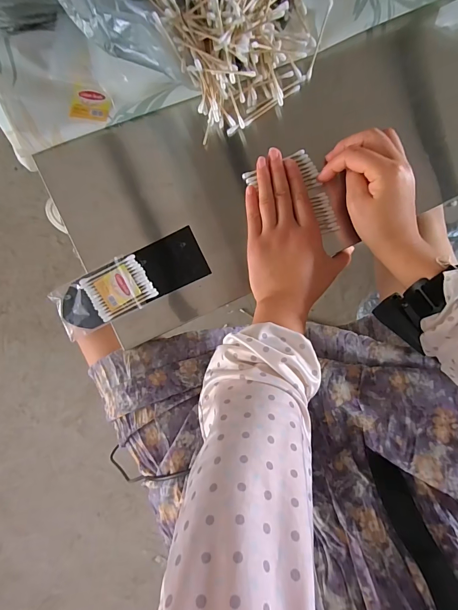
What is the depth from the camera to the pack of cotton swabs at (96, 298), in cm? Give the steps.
Edges: (59, 317), (145, 272)
True span across the line of sight ≈ 11.3 cm
Span in pixels = √((145 − 59)² + (317 − 272)²) = 97 px
Focal length ≈ 330 px
Distance = focal length × true span ÷ span in pixels = 330 × 11.3 ÷ 97 = 38.4 cm
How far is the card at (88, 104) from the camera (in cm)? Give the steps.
Edges: (71, 101), (112, 108)
True span across the line of sight ≈ 4.6 cm
Span in pixels = √((112 − 71)² + (108 − 101)²) = 42 px
Distance = focal length × true span ÷ span in pixels = 330 × 4.6 ÷ 42 = 36.1 cm
